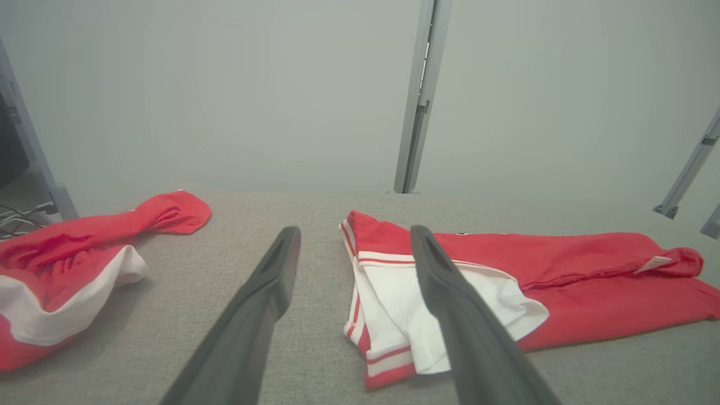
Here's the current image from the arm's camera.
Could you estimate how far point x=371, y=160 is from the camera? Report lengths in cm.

Close to 79.7 cm.

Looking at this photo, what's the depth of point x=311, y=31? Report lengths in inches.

24.9 in.

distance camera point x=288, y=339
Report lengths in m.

Roughly 0.222 m from the viewpoint.

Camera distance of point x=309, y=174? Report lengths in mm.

Looks like 798 mm.

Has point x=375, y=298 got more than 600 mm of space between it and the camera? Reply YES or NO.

NO

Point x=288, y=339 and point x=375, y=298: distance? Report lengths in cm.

It comes to 8.0 cm.

